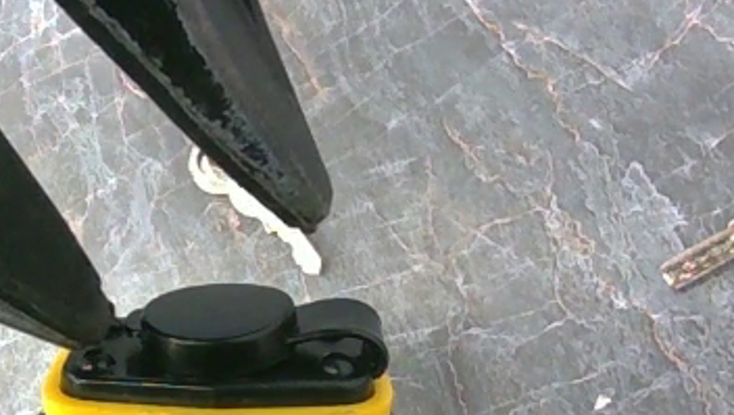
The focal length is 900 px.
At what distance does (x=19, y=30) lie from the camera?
0.29 metres

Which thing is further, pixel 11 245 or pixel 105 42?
pixel 11 245

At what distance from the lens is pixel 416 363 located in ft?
0.76

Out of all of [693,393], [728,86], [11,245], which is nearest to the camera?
[11,245]

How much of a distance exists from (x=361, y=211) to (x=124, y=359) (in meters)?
0.13

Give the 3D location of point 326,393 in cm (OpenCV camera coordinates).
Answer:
(-0.6, 2.5, 12.2)

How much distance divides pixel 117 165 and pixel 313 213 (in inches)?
6.52

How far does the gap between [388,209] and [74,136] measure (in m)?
0.10

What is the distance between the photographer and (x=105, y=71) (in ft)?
0.93

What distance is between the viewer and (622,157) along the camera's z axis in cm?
24.3

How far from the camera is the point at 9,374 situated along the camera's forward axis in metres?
0.25

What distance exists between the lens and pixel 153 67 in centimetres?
9.0

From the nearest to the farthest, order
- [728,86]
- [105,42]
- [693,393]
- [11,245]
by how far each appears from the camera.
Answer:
1. [105,42]
2. [11,245]
3. [693,393]
4. [728,86]

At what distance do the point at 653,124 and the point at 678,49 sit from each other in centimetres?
2.1

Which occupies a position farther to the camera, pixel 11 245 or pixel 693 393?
pixel 693 393

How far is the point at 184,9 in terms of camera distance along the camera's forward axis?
8.8 centimetres

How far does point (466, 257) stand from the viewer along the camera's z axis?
0.786 feet

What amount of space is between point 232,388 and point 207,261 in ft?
0.44

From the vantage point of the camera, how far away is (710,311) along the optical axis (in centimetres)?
22.5

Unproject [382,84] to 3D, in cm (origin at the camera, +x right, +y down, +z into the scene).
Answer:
(0.3, -3.4, 26.3)

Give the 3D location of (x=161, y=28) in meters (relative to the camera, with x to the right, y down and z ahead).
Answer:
(-0.020, -0.017, 0.087)

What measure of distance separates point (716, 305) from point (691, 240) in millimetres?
17

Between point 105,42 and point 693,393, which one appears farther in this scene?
point 693,393
